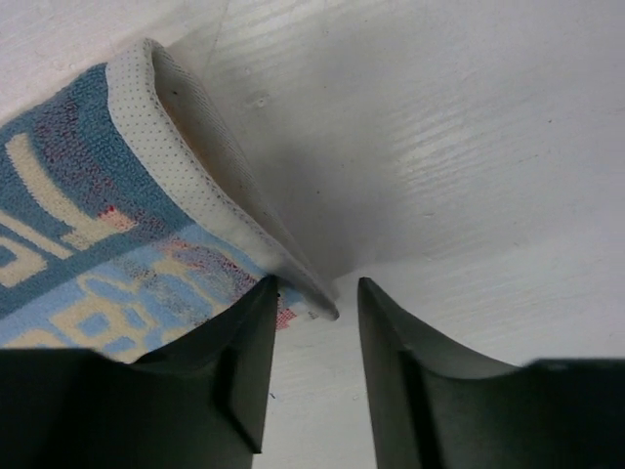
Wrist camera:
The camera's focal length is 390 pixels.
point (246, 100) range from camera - 0.133 m.
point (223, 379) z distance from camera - 0.067 m.
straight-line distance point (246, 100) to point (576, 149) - 0.119 m.
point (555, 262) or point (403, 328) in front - Point (403, 328).
